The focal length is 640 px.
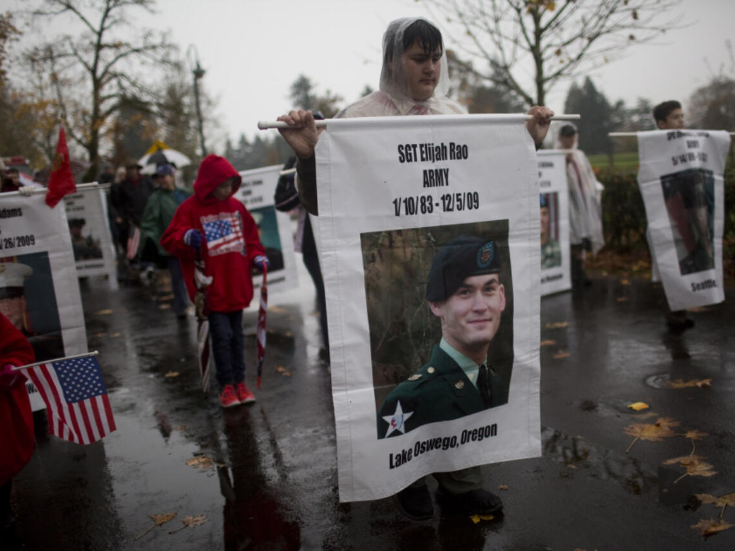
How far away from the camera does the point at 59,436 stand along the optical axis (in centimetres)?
347

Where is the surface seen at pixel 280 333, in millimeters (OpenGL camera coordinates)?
(-1053, -695, -7679)

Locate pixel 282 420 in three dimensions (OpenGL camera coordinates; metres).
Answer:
(-0.64, -1.10, -4.80)

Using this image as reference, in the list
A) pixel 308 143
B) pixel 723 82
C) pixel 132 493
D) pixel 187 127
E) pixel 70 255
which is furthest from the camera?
pixel 187 127

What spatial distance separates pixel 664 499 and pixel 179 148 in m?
39.6

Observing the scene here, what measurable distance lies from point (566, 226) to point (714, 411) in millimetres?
4134

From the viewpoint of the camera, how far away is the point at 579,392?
4.82m

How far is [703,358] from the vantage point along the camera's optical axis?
17.3 feet

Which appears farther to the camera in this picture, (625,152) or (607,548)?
(625,152)

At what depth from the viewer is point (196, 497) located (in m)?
3.65

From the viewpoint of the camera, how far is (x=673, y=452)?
368 centimetres

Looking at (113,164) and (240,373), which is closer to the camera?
(240,373)

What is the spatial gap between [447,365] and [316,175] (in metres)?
1.06

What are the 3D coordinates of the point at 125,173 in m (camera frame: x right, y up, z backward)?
(-4.69, 1.97, -12.35)

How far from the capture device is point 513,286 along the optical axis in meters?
3.08

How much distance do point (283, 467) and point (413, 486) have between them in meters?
1.10

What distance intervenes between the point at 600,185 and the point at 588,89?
24.7m

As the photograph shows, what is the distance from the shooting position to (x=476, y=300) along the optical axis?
2.99 meters

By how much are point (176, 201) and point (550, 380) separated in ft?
18.5

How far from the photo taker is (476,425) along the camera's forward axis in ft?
10.00

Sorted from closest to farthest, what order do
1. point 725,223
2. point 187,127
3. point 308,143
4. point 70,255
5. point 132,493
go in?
point 308,143
point 132,493
point 70,255
point 725,223
point 187,127

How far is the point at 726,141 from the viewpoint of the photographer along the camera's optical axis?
601 cm

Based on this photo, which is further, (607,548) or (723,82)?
(723,82)
